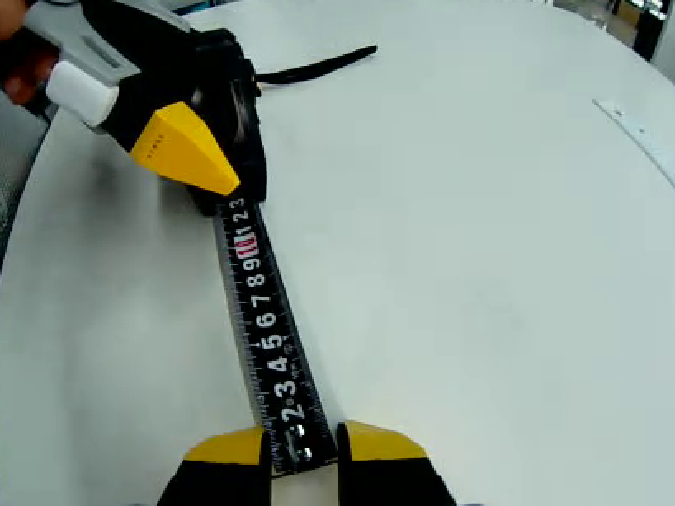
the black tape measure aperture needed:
2 centimetres
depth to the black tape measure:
12 centimetres
